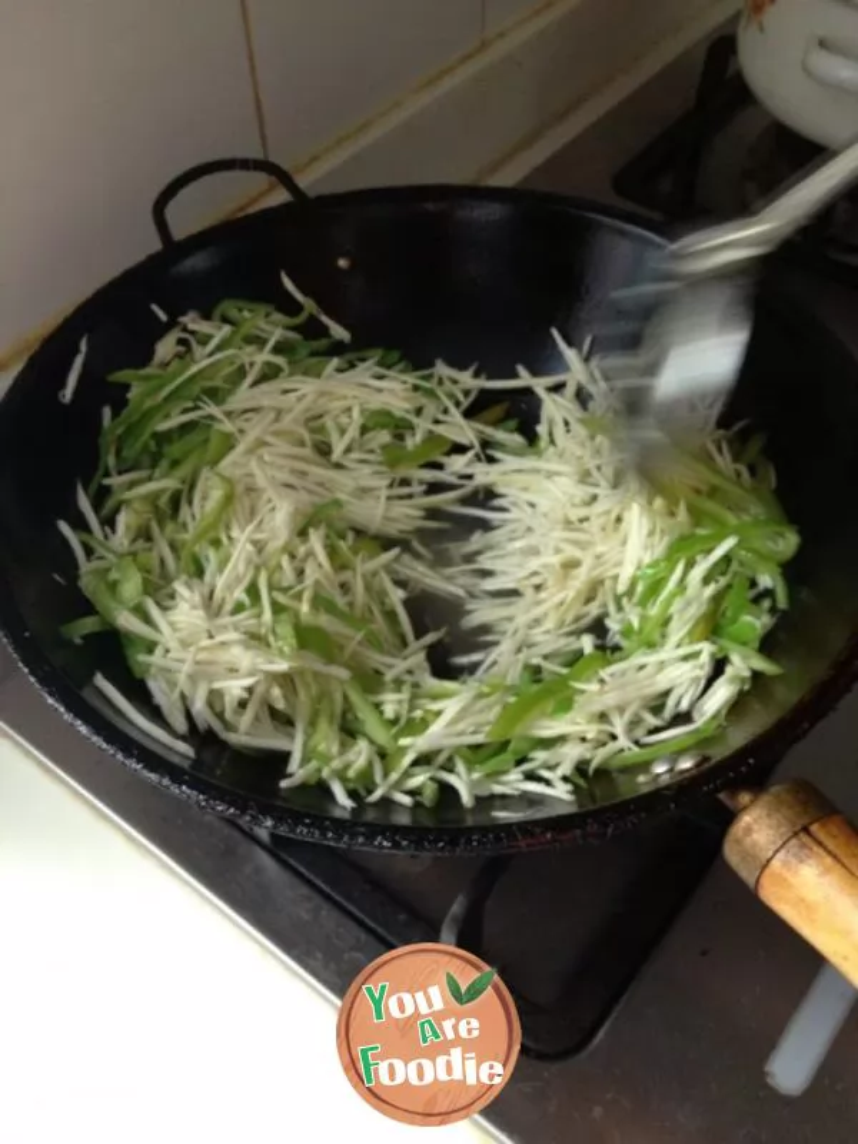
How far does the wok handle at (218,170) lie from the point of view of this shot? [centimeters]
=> 87.0 centimeters.
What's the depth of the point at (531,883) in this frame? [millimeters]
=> 804 millimeters.
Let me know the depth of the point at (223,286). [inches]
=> 35.8 inches.
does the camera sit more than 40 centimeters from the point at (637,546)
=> Yes.
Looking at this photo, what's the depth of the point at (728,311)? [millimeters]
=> 800 millimeters.
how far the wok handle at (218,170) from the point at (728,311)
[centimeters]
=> 25.2 centimeters.
